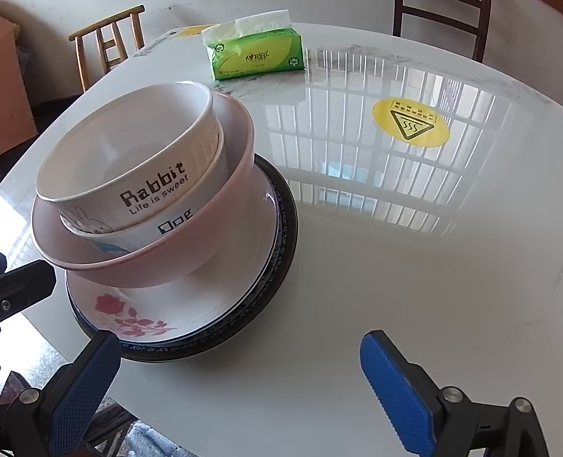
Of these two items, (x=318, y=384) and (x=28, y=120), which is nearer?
(x=318, y=384)

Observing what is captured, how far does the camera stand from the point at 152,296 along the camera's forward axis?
20.0cm

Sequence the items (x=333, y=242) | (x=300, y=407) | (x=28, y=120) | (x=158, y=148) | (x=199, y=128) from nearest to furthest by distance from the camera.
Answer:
(x=199, y=128), (x=300, y=407), (x=158, y=148), (x=333, y=242), (x=28, y=120)

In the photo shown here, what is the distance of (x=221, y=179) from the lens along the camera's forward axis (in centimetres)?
15.4

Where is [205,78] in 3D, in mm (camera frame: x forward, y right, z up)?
(407, -111, 237)

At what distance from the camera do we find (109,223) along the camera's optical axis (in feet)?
0.391

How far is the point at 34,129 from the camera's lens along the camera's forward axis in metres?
1.445

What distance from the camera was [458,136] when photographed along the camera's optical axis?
0.298 meters

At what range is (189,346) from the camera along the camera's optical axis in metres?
0.153

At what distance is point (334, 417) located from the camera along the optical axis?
0.157 metres

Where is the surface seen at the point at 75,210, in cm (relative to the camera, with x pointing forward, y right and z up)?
(10.9, -9.2, 1.0)

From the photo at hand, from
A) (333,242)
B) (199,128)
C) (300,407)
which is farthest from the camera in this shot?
(333,242)

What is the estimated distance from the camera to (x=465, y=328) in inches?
7.09

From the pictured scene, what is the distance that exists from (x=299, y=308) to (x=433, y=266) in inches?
4.40

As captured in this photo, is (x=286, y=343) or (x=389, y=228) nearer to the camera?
(x=286, y=343)

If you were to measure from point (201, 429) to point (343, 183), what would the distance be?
8.97 inches

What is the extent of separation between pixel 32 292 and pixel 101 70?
65.05 inches

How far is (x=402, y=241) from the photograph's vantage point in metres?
0.225

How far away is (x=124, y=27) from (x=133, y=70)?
0.912 m

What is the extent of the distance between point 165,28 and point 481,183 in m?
1.467

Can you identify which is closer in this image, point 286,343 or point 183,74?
point 286,343

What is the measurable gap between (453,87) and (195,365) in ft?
1.613

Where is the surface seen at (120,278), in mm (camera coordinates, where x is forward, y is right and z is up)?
(121, -74, -23)
